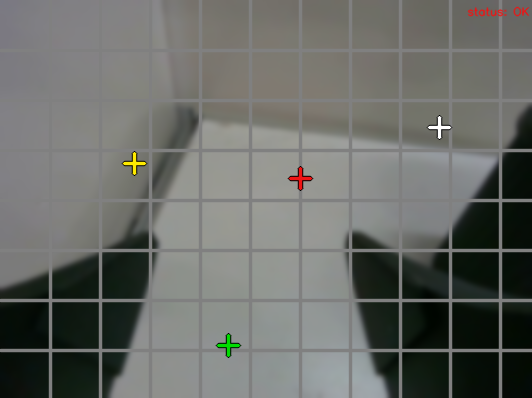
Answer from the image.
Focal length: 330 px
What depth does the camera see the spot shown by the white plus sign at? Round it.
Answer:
73 centimetres
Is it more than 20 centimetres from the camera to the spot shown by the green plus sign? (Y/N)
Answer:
Y
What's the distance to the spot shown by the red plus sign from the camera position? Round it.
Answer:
64 centimetres
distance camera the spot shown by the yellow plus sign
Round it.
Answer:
60 centimetres
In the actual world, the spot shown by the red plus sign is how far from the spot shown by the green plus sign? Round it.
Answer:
34 centimetres
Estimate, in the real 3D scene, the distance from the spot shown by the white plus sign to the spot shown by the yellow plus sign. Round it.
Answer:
65 centimetres
